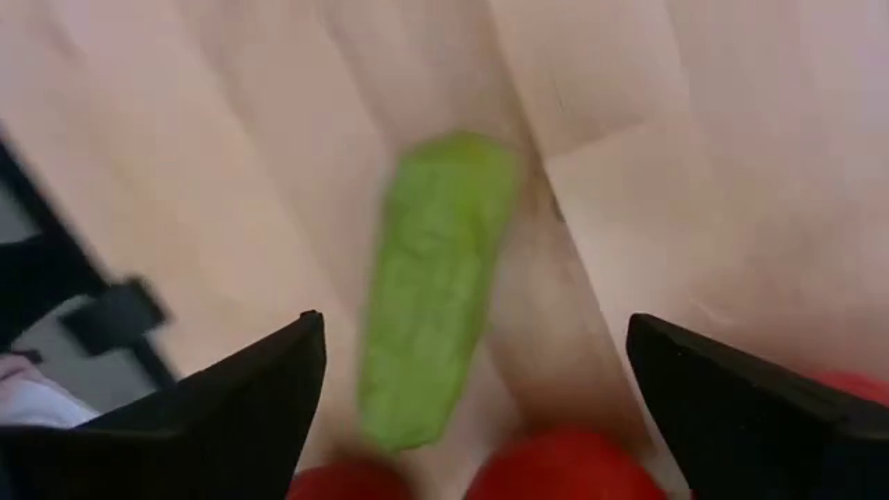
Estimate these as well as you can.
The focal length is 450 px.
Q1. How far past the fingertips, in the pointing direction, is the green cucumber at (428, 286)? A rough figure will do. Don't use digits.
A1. two centimetres

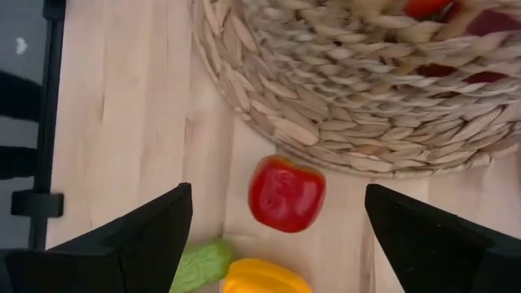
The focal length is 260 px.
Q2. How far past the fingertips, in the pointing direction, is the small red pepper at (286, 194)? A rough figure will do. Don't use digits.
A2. eight centimetres

